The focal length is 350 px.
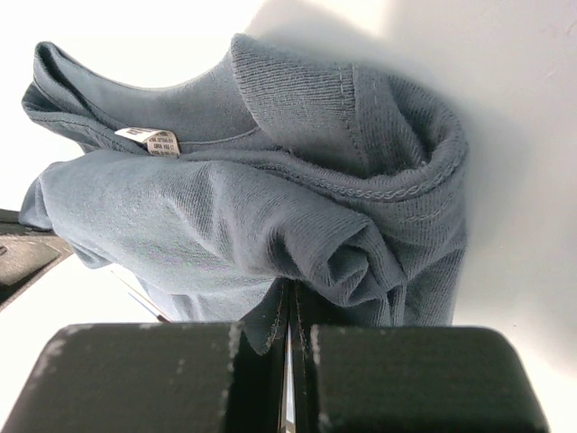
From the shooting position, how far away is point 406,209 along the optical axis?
0.081 m

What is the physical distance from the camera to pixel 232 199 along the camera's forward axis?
0.101m

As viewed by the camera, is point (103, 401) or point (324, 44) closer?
point (103, 401)

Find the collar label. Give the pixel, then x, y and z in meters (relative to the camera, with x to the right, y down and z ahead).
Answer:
(149, 141), at (-0.062, -0.034, 0.151)

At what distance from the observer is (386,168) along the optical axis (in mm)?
87

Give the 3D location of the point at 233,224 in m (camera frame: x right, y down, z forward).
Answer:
(-0.017, 0.001, 0.102)

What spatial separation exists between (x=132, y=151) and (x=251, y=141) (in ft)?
0.254

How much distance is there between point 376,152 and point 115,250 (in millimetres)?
128

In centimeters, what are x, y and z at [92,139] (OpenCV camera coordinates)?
(-10.3, -4.1, 18.0)

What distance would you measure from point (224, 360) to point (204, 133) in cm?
11.1

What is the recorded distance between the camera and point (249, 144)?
0.118 m

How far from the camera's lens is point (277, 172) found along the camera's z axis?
4.09 inches

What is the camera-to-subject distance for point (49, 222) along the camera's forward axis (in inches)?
6.93

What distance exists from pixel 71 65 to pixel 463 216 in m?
0.187

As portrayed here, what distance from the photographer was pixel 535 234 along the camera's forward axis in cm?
7.8

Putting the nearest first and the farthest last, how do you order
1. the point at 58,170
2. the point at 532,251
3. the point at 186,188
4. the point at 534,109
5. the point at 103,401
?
1. the point at 103,401
2. the point at 534,109
3. the point at 532,251
4. the point at 186,188
5. the point at 58,170

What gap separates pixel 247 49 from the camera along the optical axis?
0.088 m

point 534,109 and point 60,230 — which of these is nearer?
point 534,109
